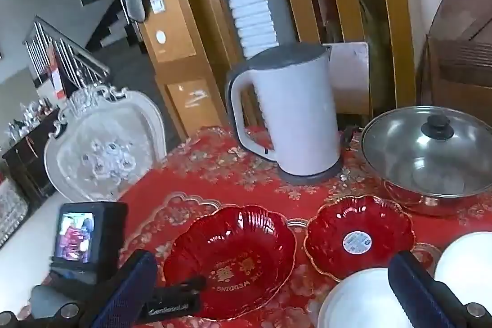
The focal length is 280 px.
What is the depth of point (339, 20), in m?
0.897
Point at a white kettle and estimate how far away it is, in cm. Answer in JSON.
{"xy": [288, 77], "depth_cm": 40.1}
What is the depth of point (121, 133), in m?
0.874
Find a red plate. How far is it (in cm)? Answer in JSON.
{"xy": [353, 235], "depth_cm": 40.5}
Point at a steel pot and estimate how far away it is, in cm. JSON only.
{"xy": [435, 158], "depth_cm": 46.4}
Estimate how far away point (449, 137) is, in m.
0.375
